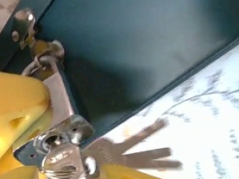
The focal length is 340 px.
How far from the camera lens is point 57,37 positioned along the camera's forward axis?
15.2 cm

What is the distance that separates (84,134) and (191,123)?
156 mm

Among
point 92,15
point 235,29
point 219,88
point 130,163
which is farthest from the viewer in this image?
point 130,163

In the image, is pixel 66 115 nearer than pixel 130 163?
Yes

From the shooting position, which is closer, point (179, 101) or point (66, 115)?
point (66, 115)

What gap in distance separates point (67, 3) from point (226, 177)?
16.2 centimetres

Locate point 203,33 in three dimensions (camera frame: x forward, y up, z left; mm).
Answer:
(113, 18, -27)

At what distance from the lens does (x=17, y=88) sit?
4.89 inches

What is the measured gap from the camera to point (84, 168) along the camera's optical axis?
12.1 cm

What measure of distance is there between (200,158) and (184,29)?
0.16 meters

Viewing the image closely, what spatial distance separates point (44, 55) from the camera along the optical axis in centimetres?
15.0

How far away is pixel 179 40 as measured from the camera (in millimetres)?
118

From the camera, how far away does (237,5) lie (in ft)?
0.36

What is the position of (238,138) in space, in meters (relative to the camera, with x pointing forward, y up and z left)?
(0.233, -0.031, -0.075)

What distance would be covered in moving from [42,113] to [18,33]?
5.6 centimetres

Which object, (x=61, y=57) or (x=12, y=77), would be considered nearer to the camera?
(x=12, y=77)

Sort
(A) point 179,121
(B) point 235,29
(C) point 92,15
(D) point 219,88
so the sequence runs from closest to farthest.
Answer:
(B) point 235,29
(C) point 92,15
(D) point 219,88
(A) point 179,121

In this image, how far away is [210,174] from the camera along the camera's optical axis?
0.25 meters

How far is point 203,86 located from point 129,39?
144 millimetres

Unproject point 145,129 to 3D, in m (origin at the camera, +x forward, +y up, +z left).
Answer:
(0.312, -0.035, -0.022)

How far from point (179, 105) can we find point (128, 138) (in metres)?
0.07

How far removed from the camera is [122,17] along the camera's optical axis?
0.13 meters

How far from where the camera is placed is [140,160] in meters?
0.31
